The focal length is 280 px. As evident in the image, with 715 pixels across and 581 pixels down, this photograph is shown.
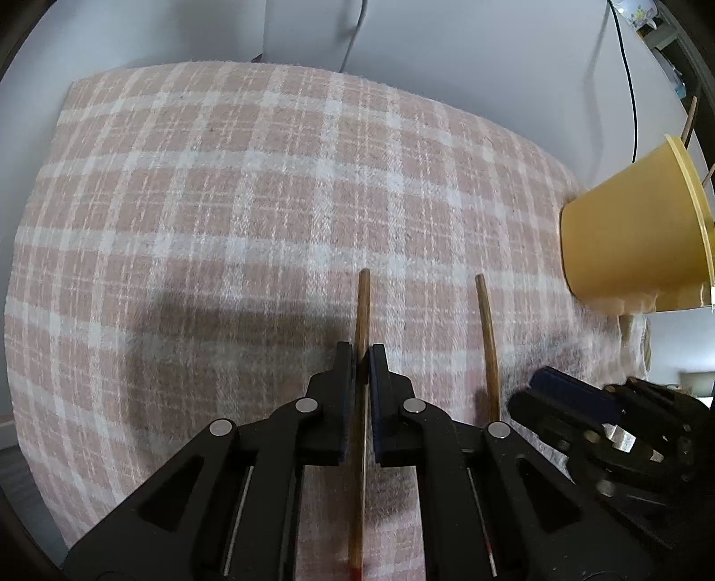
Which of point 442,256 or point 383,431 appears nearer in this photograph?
point 383,431

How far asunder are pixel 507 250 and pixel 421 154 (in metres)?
0.078

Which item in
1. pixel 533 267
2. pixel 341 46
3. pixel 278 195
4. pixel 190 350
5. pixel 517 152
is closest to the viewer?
pixel 190 350

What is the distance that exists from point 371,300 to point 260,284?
4.9 cm

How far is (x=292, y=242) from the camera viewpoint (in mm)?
118

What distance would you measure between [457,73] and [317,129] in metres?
0.231

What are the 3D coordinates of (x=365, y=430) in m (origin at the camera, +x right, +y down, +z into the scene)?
(0.003, 0.066, 0.110)

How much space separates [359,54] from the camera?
0.853ft

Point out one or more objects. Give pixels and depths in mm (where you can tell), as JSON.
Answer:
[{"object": "yellow container", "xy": [634, 232]}, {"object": "pink checked cloth", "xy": [250, 213], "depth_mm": 114}]

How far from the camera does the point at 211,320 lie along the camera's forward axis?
103 mm

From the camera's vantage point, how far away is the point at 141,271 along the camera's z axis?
96 mm

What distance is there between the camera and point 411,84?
27.5cm

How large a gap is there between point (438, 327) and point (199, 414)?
11.8 cm

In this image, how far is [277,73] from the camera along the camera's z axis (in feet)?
0.427

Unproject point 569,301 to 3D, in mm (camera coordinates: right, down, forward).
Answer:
(160, 14, 165)

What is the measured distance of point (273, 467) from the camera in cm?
5.0

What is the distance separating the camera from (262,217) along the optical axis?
4.55 inches

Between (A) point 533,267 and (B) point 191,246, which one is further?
(A) point 533,267
